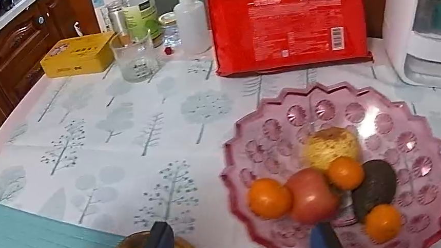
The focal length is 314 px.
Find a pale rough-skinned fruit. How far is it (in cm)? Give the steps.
Location: (331, 145)
Edges: (303, 157), (357, 138)
Span in the image = √((357 - 303)² + (157 - 138)²) = 57 px
Real span ≈ 7.1 cm
Distance = focal length · real span / span in the image = 314 · 7.1 / 57 = 39.1 cm
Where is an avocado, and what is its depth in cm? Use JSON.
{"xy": [374, 189], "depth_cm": 32.8}
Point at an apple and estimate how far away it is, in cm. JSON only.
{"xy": [312, 194], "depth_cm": 32.3}
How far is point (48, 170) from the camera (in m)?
0.458
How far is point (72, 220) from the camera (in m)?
0.391
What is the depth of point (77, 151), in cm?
47.9
